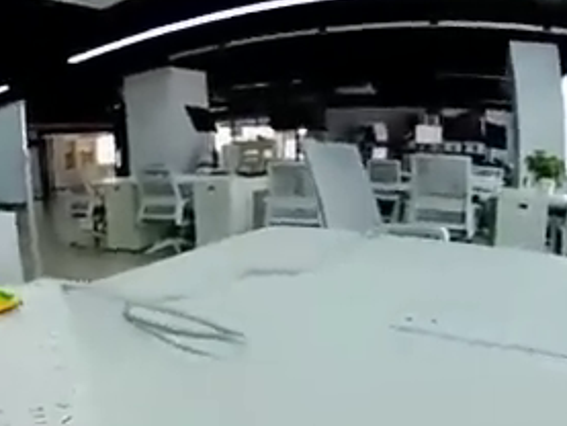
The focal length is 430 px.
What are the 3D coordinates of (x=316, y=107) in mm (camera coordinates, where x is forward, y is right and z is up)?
(4388, 377, 1077)

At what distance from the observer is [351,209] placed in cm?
154.4

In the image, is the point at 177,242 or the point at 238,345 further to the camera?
the point at 177,242

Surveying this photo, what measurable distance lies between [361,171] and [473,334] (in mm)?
1310

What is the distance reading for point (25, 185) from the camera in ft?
6.746

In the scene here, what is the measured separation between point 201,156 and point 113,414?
607.1 centimetres

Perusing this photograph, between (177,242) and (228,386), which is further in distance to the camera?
(177,242)

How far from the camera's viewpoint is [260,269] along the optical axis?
75.8 cm

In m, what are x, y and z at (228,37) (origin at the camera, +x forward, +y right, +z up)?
(5.562, -0.619, 2.397)

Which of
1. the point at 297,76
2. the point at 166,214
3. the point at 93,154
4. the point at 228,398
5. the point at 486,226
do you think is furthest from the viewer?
the point at 297,76

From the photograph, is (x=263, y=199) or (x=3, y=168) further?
(x=263, y=199)

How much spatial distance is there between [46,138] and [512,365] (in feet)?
18.934

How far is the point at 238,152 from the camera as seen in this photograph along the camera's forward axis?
5818 mm

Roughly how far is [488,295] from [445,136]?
582.8cm

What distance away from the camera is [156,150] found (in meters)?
5.802

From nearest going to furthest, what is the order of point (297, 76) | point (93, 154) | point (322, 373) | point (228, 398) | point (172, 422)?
1. point (172, 422)
2. point (228, 398)
3. point (322, 373)
4. point (93, 154)
5. point (297, 76)

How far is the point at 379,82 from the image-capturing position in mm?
5993

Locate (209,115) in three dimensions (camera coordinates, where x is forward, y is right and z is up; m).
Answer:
(4.964, -0.823, 1.151)

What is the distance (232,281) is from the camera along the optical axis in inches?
26.70

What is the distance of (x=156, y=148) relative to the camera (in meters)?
5.802

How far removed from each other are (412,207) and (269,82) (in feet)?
13.195

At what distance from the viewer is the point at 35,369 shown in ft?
0.717

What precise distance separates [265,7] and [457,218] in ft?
9.362
